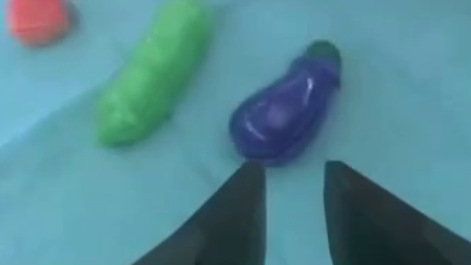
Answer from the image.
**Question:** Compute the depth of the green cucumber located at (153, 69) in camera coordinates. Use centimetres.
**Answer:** 22.1 cm

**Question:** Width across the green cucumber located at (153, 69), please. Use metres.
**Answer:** 0.032 m

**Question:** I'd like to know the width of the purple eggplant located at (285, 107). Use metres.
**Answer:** 0.032 m

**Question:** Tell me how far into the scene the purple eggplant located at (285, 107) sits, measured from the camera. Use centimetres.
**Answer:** 21.0 cm

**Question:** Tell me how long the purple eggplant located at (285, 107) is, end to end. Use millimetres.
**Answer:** 65 mm

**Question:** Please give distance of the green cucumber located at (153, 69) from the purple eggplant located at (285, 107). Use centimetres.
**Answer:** 6.7 cm

